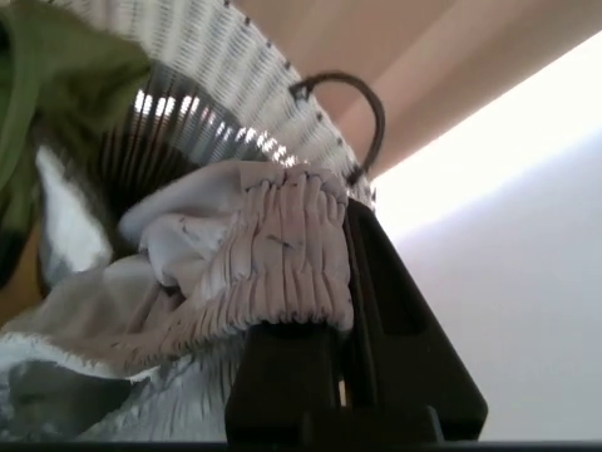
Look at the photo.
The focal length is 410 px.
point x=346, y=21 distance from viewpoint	0.708 m
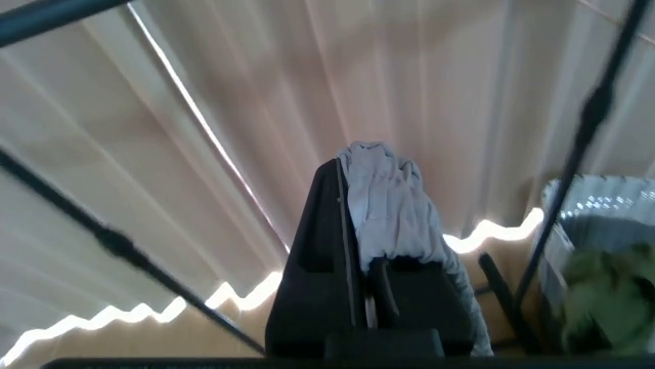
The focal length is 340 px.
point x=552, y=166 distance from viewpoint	0.991 m
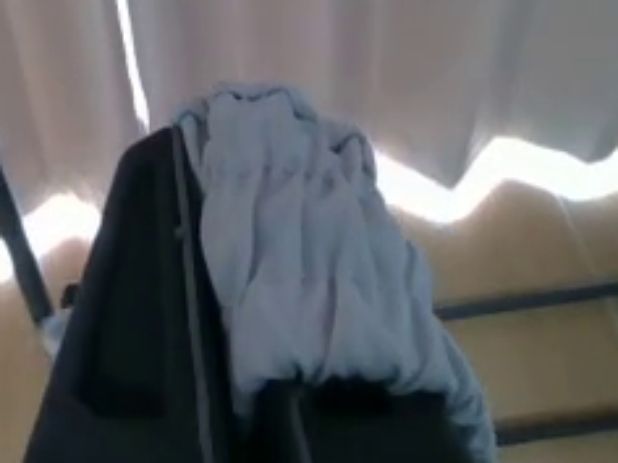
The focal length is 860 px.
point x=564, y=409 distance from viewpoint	1.062 m
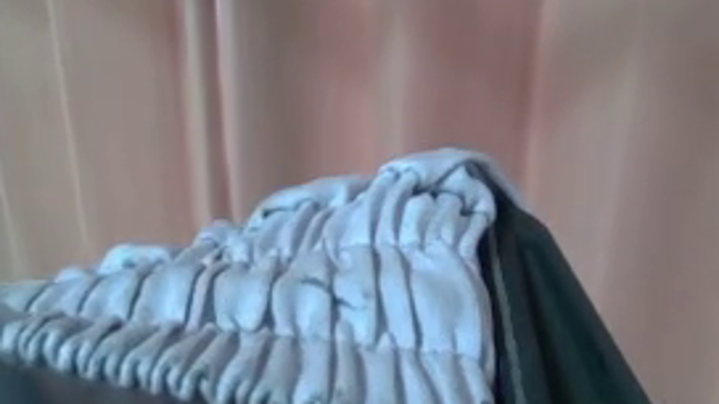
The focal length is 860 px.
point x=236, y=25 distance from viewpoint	0.740 m
